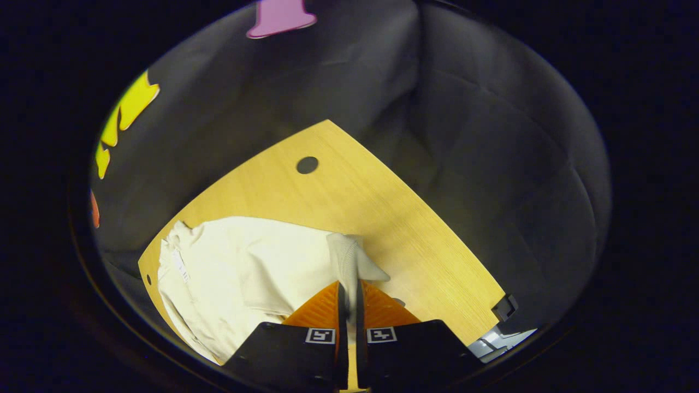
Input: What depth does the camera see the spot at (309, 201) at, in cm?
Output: 36
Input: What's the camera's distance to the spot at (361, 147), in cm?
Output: 44
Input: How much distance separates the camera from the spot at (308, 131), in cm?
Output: 50
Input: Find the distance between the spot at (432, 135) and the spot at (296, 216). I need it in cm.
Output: 59
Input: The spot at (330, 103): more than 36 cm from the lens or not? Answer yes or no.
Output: yes
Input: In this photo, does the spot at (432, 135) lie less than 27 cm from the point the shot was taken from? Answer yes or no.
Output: no
